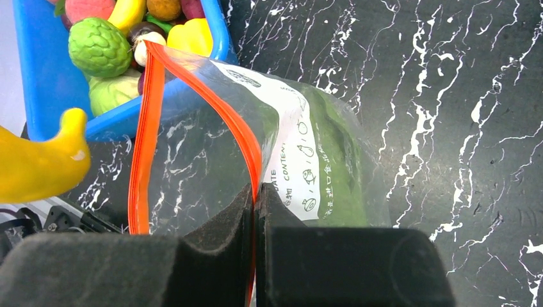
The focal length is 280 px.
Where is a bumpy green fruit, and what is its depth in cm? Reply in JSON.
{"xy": [98, 46], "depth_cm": 34.1}
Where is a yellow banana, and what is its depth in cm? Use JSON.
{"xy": [44, 166], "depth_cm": 15.1}
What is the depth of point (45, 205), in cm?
51.6
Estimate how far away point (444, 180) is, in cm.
32.7
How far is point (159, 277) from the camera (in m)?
0.033
